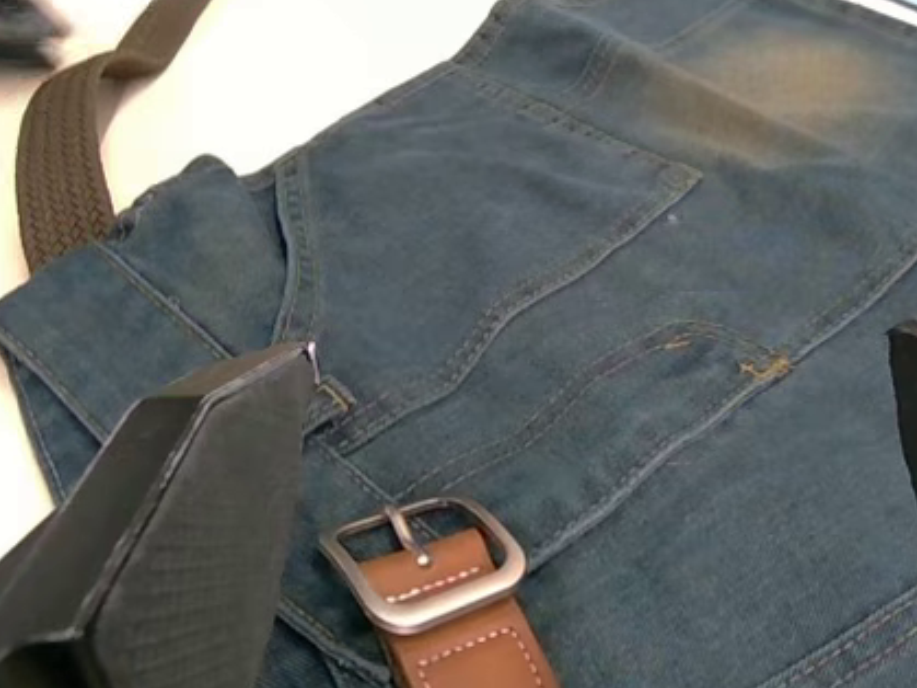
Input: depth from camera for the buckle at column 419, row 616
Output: 7.6 inches
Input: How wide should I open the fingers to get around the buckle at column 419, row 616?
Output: 1.6 inches
